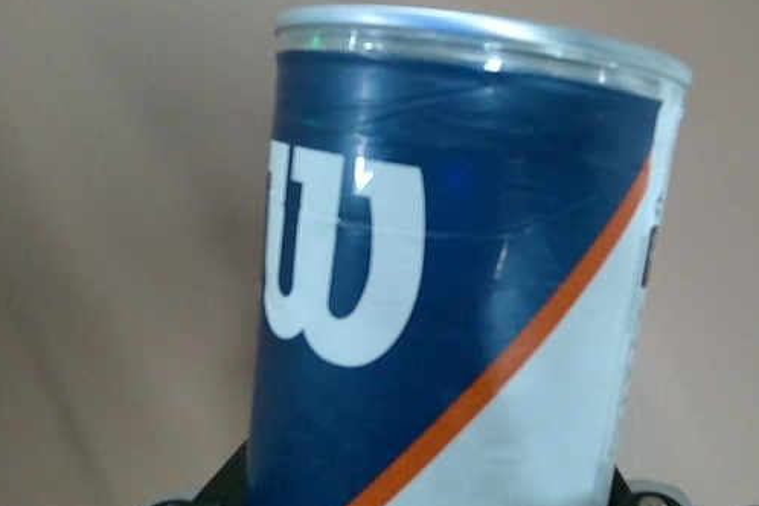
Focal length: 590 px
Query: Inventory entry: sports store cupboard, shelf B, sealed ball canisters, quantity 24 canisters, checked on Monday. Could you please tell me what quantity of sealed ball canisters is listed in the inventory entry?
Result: 24 canisters
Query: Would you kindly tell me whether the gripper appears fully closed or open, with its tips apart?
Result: Open, with its tips apart
Query: For alignment with the can at column 461, row 317, how should the TCP move sideways and vertically in the tool frame? Measure in m.
Result: Right 0.010 m, then up 0.055 m
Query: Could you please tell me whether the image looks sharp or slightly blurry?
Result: Slightly blurry
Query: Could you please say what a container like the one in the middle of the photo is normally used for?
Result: Holding tennis balls
